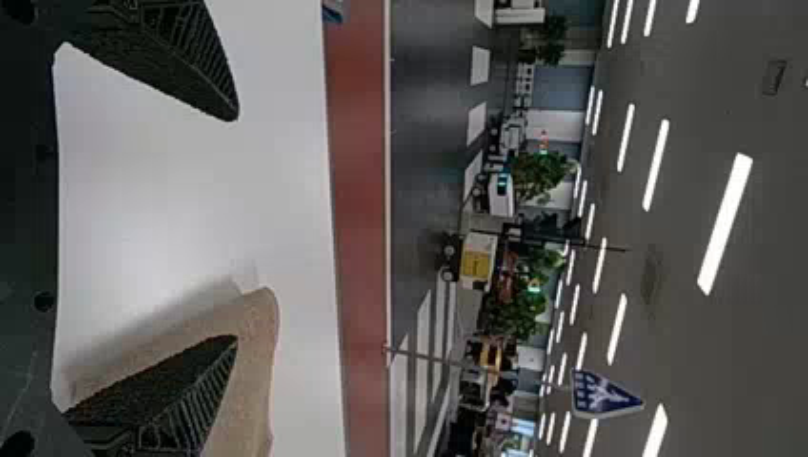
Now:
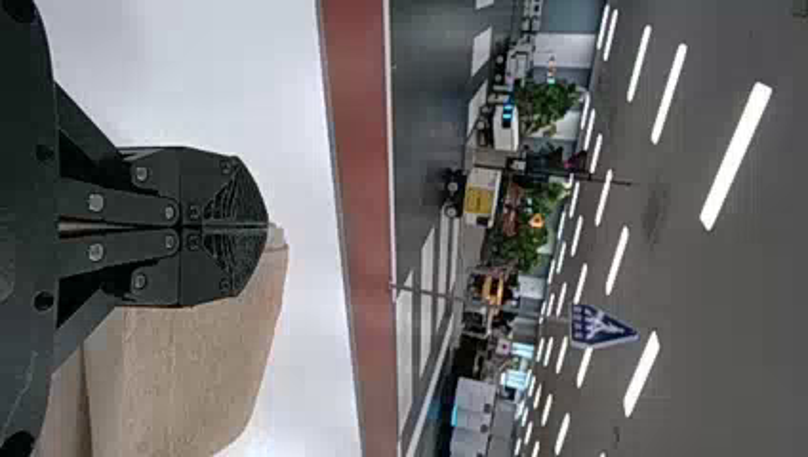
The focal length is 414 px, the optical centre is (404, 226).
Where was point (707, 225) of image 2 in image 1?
[705, 290]
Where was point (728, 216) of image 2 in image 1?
[725, 280]
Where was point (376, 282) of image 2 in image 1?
[371, 345]
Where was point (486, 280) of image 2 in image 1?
[484, 349]
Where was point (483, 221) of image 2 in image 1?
[479, 286]
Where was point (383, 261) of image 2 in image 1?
[379, 324]
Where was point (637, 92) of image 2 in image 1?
[626, 163]
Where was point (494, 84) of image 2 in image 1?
[489, 154]
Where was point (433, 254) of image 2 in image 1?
[429, 318]
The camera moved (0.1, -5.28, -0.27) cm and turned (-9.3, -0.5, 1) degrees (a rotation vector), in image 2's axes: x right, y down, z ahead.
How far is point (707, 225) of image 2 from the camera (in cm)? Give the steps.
Same point in image 1: (705, 290)
Lens distortion: small
With the camera's turn undone = (705, 290) rotated by (9.3, 0.5, -1) degrees = (708, 217)
Disparity in y = 217 − 225 = -8 px, too small to triangulate
Depth ≈ 368.9 cm
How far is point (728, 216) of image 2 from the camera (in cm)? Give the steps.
Same point in image 1: (725, 280)
Lens distortion: small
With the camera's turn undone = (725, 280) rotated by (9.3, 0.5, -1) degrees = (729, 207)
Disparity in y = 207 − 216 = -9 px, too small to triangulate
Depth ≈ 343.4 cm
